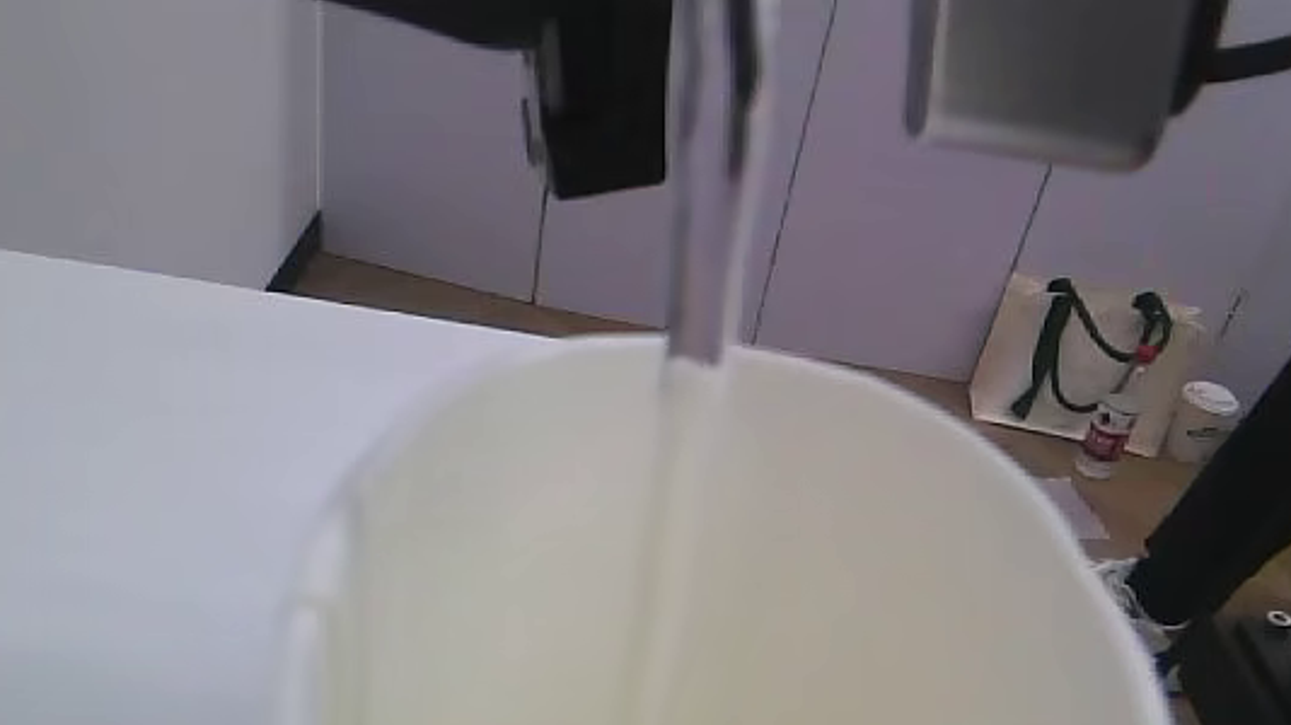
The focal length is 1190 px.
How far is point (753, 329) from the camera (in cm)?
211.0
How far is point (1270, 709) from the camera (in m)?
0.32
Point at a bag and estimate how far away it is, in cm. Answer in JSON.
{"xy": [1057, 349], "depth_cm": 202.8}
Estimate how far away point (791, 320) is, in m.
2.10
